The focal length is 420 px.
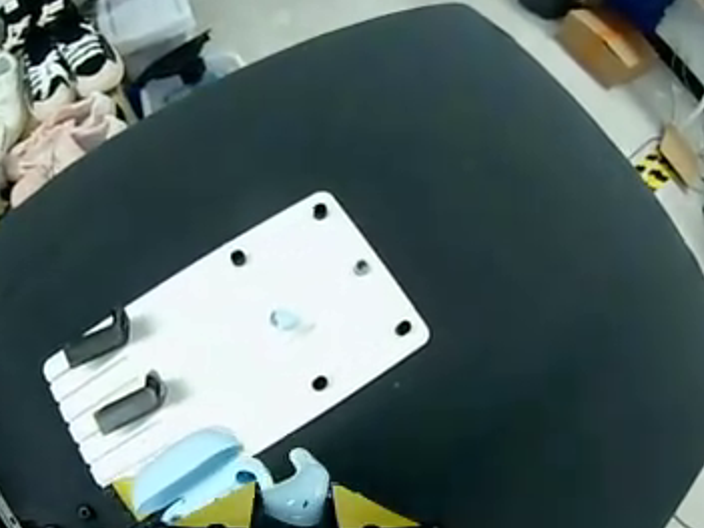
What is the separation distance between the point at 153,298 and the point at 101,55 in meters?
0.66

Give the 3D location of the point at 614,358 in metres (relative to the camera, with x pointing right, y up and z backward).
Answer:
(0.276, -0.085, -0.371)

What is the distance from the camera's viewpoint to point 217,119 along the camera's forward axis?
1.322 feet

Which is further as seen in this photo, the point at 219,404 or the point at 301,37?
the point at 301,37

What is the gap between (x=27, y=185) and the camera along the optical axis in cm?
54.3

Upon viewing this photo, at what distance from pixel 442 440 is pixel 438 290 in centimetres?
12.8

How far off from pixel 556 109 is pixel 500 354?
0.34 metres

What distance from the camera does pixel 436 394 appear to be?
1.092ft

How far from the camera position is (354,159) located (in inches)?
15.82

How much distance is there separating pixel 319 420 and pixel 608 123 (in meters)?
1.91

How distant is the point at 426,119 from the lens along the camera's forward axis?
43.4cm

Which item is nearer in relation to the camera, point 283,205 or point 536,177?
point 283,205

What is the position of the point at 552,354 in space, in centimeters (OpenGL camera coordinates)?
(19.1, -7.8, -36.1)

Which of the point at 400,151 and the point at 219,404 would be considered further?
the point at 400,151

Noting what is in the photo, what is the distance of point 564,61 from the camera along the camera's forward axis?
169.6cm

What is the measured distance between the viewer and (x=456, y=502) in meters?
0.30

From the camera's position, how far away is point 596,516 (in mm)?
312
